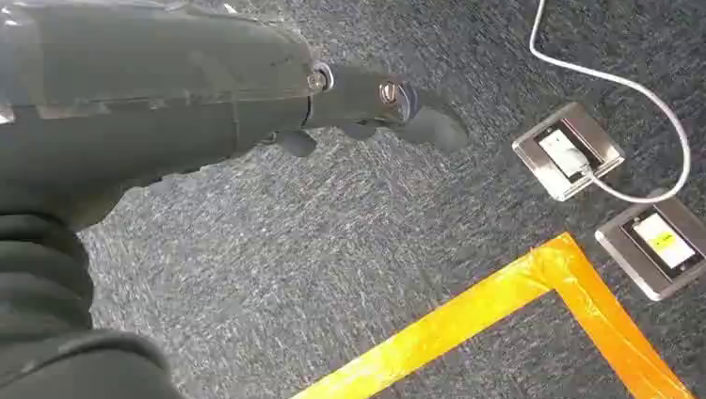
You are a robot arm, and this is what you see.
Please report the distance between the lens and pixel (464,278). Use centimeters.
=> roughly 57.3 cm
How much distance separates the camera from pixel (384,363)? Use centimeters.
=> roughly 59.0 cm
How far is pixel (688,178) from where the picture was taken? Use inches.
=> roughly 19.9 in
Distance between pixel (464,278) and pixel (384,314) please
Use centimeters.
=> roughly 13.1 cm
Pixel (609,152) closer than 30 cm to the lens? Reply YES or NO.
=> NO
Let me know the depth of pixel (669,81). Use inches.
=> roughly 21.0 in
